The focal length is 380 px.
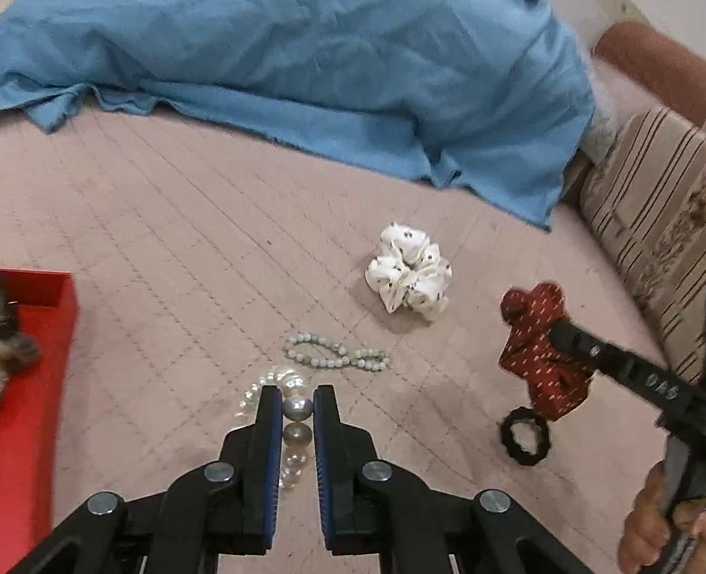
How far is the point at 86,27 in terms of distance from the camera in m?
0.308

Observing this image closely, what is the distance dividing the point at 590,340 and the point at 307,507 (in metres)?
0.198

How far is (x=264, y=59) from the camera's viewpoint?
0.412 metres

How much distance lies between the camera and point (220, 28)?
14.52 inches

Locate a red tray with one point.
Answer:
(55, 305)

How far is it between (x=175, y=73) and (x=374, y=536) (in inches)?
20.23

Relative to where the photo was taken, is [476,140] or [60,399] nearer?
[60,399]

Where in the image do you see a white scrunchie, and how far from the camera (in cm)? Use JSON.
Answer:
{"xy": [407, 271], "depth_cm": 30.9}

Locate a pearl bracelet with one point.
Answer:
(296,408)

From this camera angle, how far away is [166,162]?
343 mm

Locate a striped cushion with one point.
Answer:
(685, 231)

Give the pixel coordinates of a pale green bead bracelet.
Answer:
(339, 354)

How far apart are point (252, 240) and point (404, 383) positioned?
0.560 ft

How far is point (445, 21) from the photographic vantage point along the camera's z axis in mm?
419

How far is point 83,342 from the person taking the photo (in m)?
0.195

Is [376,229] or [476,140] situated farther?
[476,140]

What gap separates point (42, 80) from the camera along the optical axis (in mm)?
319

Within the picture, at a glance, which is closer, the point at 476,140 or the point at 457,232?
the point at 457,232

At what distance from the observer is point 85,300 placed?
0.699ft

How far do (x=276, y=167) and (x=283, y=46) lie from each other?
0.562 ft

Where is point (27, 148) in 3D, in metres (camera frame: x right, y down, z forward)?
(-0.348, -0.160, 0.280)

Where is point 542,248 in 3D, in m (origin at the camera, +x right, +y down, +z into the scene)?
(0.288, -0.058, 0.522)

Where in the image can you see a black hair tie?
(525,435)
